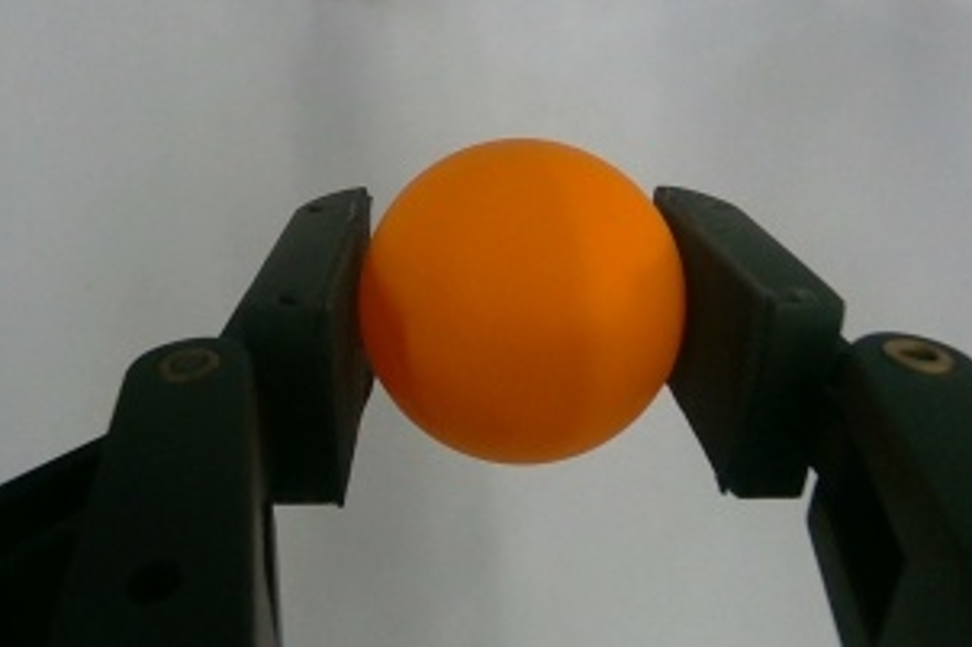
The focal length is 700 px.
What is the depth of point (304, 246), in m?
0.091
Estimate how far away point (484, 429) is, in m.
0.088
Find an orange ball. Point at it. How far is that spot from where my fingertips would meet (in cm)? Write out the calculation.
Where the fingertips would meet: at (517, 301), depth ≈ 11.2 cm
Orange ball: at (523, 288), depth ≈ 8.4 cm
Forward = object depth - fingertip depth = 8.4 - 11.2 = -2.8 cm
Right of the fingertips ≈ -0.2 cm
Down from the fingertips ≈ -0.3 cm
Total distance = √(forward² + right² + down²) = √((-2.8)² + (-0.2)² + (-0.3)²) = 2.8 cm
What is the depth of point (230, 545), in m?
0.051
